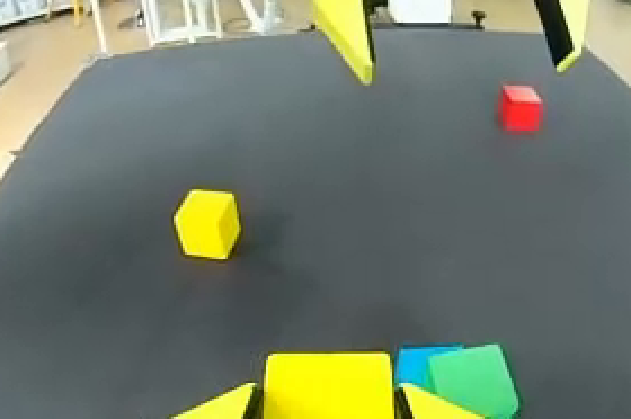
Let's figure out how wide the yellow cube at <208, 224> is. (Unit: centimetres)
Approx. 3.8cm.
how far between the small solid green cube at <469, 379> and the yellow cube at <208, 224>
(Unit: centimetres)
Approx. 17.9cm.
